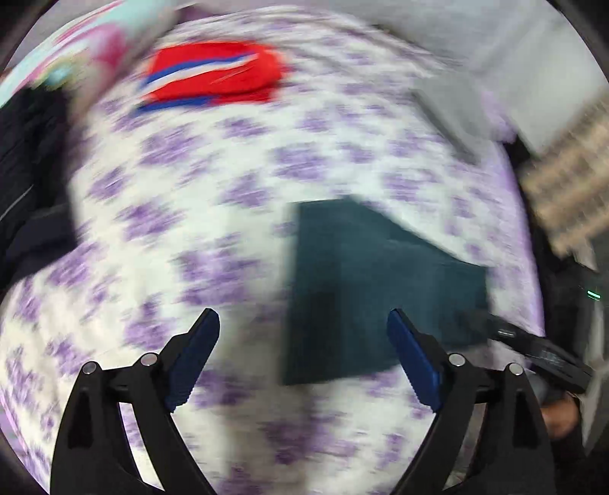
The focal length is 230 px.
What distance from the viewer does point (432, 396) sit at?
63mm

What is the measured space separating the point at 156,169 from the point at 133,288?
5.56 inches

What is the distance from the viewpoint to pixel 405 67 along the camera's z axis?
1.523 feet

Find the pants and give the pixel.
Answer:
(365, 289)

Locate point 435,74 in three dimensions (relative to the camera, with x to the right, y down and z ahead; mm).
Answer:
(415, -551, 483)

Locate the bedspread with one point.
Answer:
(213,182)

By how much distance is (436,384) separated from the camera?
64mm

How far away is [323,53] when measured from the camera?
1.373 feet

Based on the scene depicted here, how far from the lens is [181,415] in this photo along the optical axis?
16.5cm

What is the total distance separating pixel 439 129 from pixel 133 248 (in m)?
0.711

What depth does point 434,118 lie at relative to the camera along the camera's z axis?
19.31 inches

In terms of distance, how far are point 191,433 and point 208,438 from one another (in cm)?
1.8

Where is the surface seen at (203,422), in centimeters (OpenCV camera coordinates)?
(-9.7, 16.8, 16.8)

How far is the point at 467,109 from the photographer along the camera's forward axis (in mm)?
477

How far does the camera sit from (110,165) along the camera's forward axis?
0.209 m
